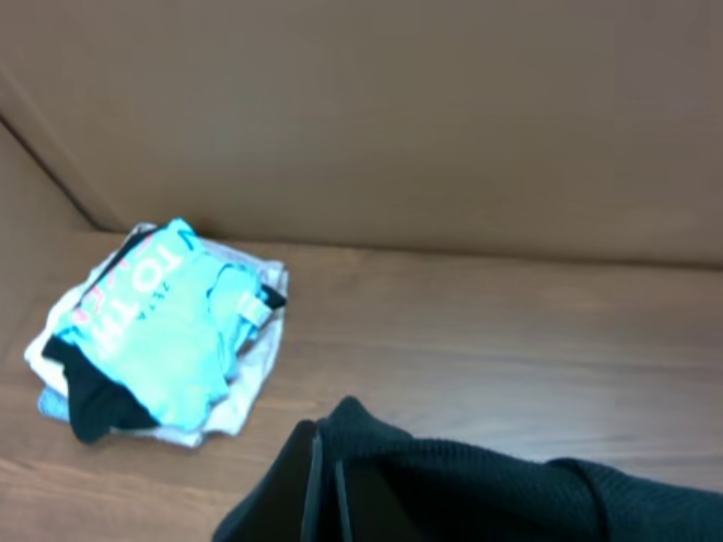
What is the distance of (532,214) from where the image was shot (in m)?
0.656

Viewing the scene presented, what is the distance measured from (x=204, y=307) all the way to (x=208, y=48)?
0.277 m

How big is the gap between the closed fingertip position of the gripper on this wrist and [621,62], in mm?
485

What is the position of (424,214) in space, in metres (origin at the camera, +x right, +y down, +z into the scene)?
(0.084, -0.077, 0.678)

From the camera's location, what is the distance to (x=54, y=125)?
0.598 metres

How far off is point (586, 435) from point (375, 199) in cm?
38.8

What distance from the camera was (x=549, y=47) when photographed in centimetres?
44.5

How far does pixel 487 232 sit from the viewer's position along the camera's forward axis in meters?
0.703

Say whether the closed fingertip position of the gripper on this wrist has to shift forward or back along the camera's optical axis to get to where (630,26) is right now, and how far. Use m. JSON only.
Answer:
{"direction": "forward", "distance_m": 0.328}

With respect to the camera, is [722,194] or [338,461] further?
[722,194]

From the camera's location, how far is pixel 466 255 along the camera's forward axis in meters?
0.753

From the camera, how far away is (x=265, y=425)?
0.606 metres

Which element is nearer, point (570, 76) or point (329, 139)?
point (570, 76)

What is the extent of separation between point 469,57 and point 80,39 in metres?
0.392

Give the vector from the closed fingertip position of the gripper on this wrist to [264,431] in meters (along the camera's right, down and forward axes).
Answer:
(-0.114, 0.166, 0.508)

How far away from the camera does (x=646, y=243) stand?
68.7 centimetres

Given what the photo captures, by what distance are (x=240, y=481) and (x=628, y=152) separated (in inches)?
22.59

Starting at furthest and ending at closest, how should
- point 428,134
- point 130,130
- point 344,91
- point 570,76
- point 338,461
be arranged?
point 130,130 → point 428,134 → point 344,91 → point 570,76 → point 338,461

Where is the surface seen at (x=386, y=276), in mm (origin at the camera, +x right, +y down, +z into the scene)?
(36, 8, 733)

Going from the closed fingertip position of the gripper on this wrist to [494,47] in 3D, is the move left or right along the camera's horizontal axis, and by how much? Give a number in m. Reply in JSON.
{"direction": "right", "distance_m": 0.128}

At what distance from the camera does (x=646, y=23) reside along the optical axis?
420 millimetres

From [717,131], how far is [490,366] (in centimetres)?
35.3

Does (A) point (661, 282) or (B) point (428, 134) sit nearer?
(B) point (428, 134)

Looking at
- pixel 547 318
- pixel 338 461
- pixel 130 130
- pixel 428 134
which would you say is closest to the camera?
pixel 338 461

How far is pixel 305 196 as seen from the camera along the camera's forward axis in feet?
2.198

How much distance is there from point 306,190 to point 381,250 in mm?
166

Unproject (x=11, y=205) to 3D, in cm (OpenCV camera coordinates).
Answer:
(-50.2, -9.4, 66.3)
